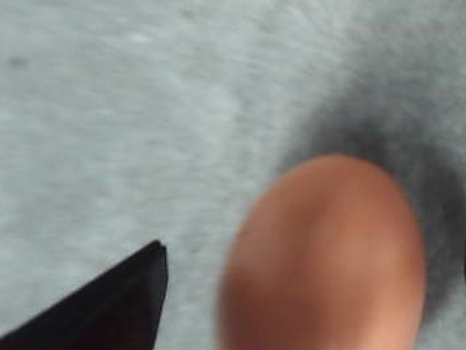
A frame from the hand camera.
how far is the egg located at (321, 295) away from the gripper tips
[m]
0.014 meters
